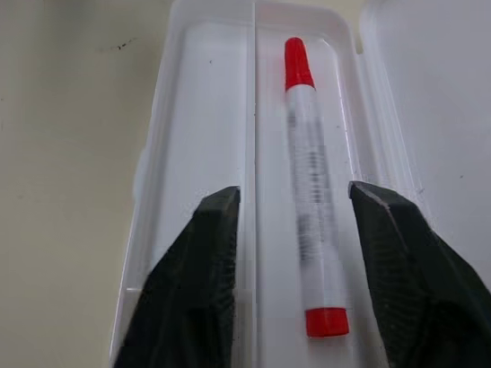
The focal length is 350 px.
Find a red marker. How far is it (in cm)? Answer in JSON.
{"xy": [313, 188], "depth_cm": 13.0}
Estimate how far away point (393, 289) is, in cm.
7.2
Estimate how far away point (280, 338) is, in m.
0.110
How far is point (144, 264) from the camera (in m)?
0.112
